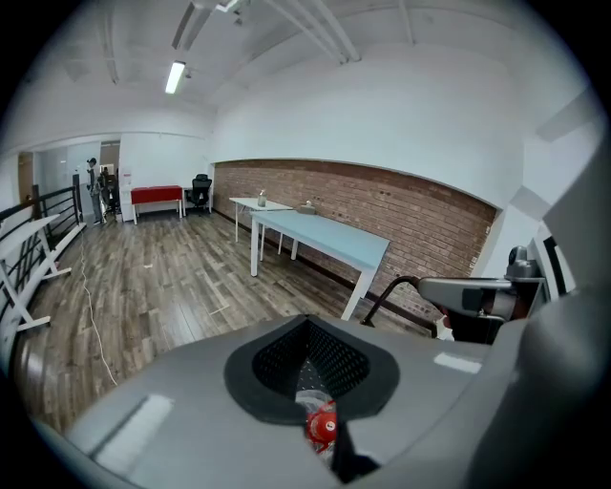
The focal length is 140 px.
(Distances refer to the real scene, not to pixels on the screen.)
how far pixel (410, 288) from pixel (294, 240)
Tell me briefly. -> 1.55 m or so.
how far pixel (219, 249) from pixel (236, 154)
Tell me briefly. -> 2.00 m or so.
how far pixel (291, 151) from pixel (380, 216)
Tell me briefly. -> 1.39 m or so.
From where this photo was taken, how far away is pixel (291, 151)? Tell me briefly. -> The depth is 1.71 m.
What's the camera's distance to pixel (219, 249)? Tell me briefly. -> Maybe 1.94 m.
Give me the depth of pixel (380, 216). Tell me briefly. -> Looks like 1.35 m.
